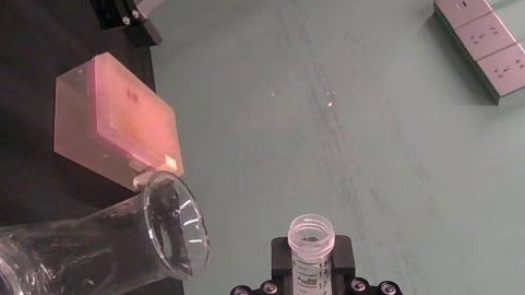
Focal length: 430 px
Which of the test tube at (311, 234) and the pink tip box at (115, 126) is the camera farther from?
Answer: the pink tip box
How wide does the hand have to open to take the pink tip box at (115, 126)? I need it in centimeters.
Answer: roughly 11.8 centimeters
